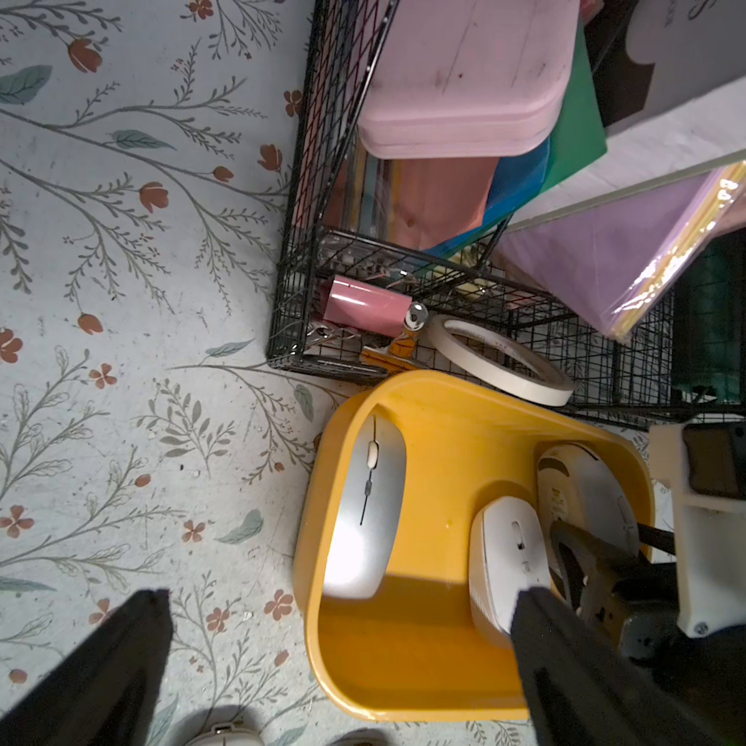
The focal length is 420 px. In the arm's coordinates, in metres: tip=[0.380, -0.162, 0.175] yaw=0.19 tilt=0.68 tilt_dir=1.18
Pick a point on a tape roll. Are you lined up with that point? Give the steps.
Tape roll: at (545, 386)
Where the gripper would land if lowered vertically: (223, 489)
Offset right in the picture ≈ 0.154 m
Offset up in the picture ≈ 0.053 m
Picture right, in the arm's axes = (cos(yaw), sin(yaw)) = (cos(0.19), sin(0.19)) = (0.982, 0.189)
Picture up, in the arm's axes = (-sin(yaw), cos(yaw)) = (-0.189, 0.982)
Move = offset right * picture right + offset up * picture up = 0.154 * (0.982, 0.189) + 0.053 * (-0.189, 0.982) = (0.141, 0.081) m
New position = tip + move = (0.380, -0.162) + (0.141, 0.081) = (0.521, -0.081) m
Length of the move = sqrt(0.141^2 + 0.081^2) = 0.163 m
Lined up (within 0.02 m)? 0.163 >= 0.02, so no
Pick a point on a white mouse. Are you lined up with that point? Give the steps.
White mouse: at (508, 557)
Where the gripper would land if lowered vertically: (223, 489)
Offset right in the picture ≈ 0.186 m
Offset up in the picture ≈ -0.053 m
Picture right, in the arm's axes = (cos(yaw), sin(yaw)) = (cos(0.19), sin(0.19)) = (0.982, 0.189)
Picture up, in the arm's axes = (-sin(yaw), cos(yaw)) = (-0.189, 0.982)
Move = offset right * picture right + offset up * picture up = 0.186 * (0.982, 0.189) + (-0.053) * (-0.189, 0.982) = (0.193, -0.017) m
New position = tip + move = (0.380, -0.162) + (0.193, -0.017) = (0.573, -0.179) m
Length of the move = sqrt(0.193^2 + (-0.017)^2) = 0.194 m
Lined up (within 0.02 m)? 0.194 >= 0.02, so no
